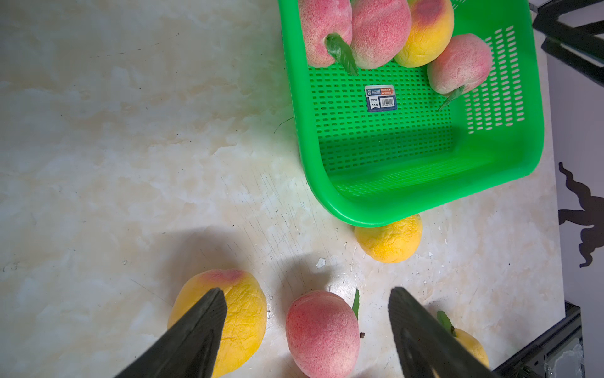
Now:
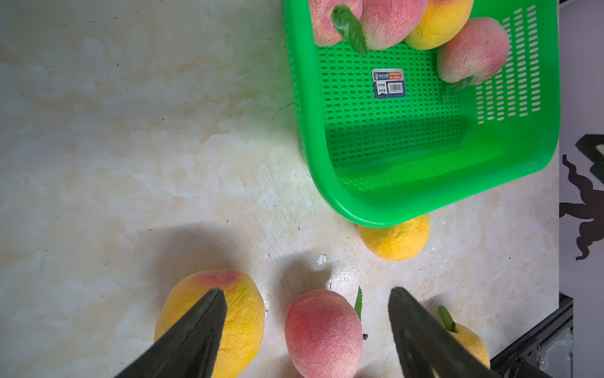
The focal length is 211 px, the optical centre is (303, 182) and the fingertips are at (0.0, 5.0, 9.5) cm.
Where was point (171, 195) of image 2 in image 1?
[183, 201]
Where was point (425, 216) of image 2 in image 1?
[416, 219]
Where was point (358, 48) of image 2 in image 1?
[349, 68]
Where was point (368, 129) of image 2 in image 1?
[362, 140]
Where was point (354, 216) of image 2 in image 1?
[346, 217]
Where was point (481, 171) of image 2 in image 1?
[468, 177]
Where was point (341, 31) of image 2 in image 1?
[334, 54]
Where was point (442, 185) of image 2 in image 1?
[429, 190]
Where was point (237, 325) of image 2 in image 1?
[242, 316]
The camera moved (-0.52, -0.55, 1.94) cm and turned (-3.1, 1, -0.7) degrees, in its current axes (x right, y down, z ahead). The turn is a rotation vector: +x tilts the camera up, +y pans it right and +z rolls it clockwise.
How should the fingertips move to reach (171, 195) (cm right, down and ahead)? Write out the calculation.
Same point in image 1: (183, 201)
Lens distortion: small
Without the rotation = (183, 201) rotated by (3.1, -1, 0.7) degrees = (178, 188)
Shift in x = 178 - 171 = 7 px, too small to triangulate
Depth by eye ~ 18.4 cm
Right of the camera = (x - centre x) * depth / focal length = (171 - 303) * 18.4 / 211 = -11.5 cm
Down from the camera = (y - centre y) * depth / focal length = (195 - 182) * 18.4 / 211 = 1.1 cm
Offset = (right, down, depth) - fingertips = (-11.5, 1.1, 18.4) - (0.0, 5.0, 9.5) = (-11.5, -3.9, 8.9) cm
Between the fingers? no
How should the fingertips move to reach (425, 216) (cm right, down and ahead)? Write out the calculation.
Same point in image 1: (416, 219)
Lens distortion: small
Without the rotation = (416, 219) rotated by (3.1, -1, 0.7) degrees = (410, 208)
Shift in x = 410 - 425 = -15 px
Pixels from centre = 410 - 303 = 107 px
Depth = (focal length * move right - pixels from centre * move ahead) / shift = (211 * (-0.52) - 107 * 1.94) / (-15) = (-109.72 - 207.58) / (-15) = -317.3 / (-15) = 21.2 cm
Right of the camera ~ 12.2 cm
Down from the camera ~ 3.2 cm
Offset = (right, down, depth) - fingertips = (12.2, 3.2, 21.2) - (0.0, 5.0, 9.5) = (12.2, -1.8, 11.7) cm
Between the fingers? no
